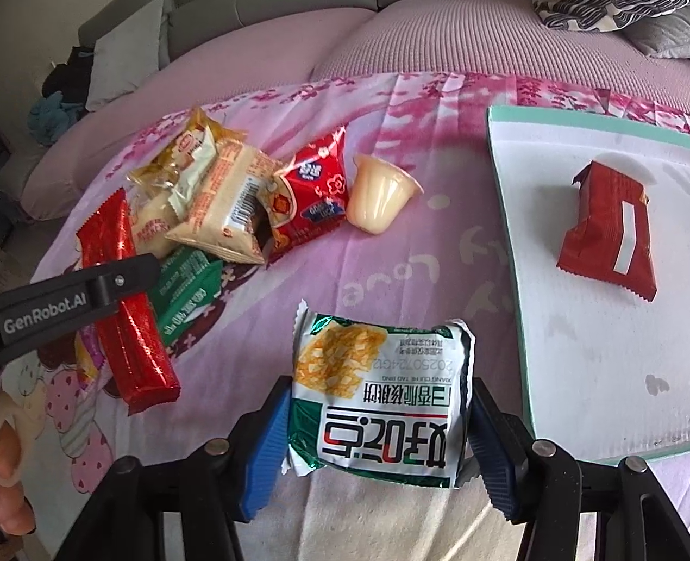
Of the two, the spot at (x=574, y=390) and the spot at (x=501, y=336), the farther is the spot at (x=501, y=336).
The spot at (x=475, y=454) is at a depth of 87 millimetres.
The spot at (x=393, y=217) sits 198 millimetres from the camera.
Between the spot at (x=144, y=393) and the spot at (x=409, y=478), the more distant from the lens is the spot at (x=144, y=393).
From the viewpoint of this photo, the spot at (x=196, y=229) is 191 millimetres away.
